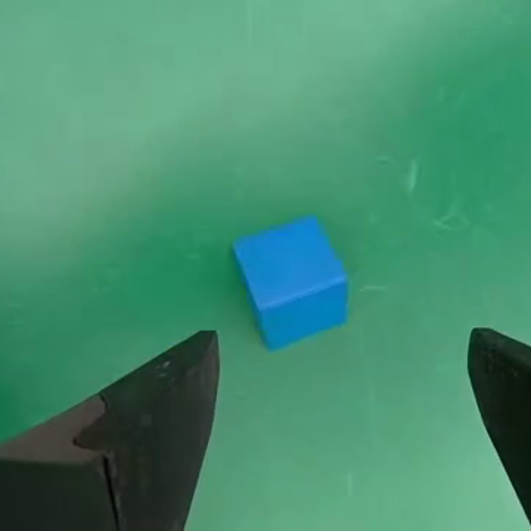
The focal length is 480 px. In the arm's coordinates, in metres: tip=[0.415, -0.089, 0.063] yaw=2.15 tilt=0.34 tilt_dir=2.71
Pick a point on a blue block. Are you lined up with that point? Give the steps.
Blue block: at (291, 267)
Where the gripper would land: (293, 311)
Gap right in the picture ≈ 0.001 m
Gap up in the picture ≈ 0.012 m
Picture right, in the arm's axes = (cos(yaw), sin(yaw)) = (cos(2.15), sin(2.15)) = (-0.547, 0.837)
Picture up, in the arm's axes = (-sin(yaw), cos(yaw)) = (-0.837, -0.547)
Move = gap right * picture right + gap up * picture up = 0.001 * (-0.547, 0.837) + 0.012 * (-0.837, -0.547) = (-0.011, -0.006) m
New position = tip + move = (0.415, -0.089) + (-0.011, -0.006) = (0.404, -0.095) m
Distance to move = sqrt((-0.011)^2 + (-0.006)^2) = 0.013 m
Lined up (within 0.02 m)? 0.013 < 0.02, so yes
